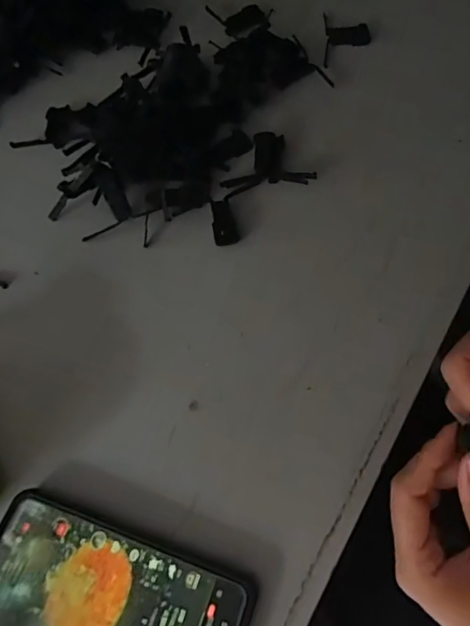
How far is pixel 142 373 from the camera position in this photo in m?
0.40

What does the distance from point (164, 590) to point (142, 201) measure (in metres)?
0.29

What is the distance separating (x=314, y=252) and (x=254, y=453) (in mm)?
158

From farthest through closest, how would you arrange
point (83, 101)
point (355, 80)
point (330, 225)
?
point (83, 101) > point (355, 80) > point (330, 225)

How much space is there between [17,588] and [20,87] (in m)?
0.46

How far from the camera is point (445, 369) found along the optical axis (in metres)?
0.26

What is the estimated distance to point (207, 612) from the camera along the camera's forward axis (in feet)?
1.07

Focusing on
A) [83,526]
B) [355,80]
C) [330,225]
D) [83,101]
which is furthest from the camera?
[83,101]

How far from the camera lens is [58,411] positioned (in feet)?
1.33

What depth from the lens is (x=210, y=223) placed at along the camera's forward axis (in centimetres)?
41.5

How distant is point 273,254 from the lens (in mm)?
405

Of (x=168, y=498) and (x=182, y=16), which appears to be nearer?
(x=168, y=498)

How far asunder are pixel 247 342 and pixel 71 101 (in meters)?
0.33

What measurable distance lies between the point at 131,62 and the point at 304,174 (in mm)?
263

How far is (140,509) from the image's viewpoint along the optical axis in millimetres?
366

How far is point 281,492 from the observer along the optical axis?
348mm

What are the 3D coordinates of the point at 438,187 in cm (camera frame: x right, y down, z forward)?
(18.1, -11.0, 39.0)

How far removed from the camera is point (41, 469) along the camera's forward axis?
38.9 centimetres

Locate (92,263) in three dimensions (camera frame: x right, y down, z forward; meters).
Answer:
(-0.119, -0.047, 0.440)

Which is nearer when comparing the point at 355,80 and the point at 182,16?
the point at 355,80

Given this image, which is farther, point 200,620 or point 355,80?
point 355,80

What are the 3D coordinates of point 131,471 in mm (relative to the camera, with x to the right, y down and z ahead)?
(-66, 103, 375)
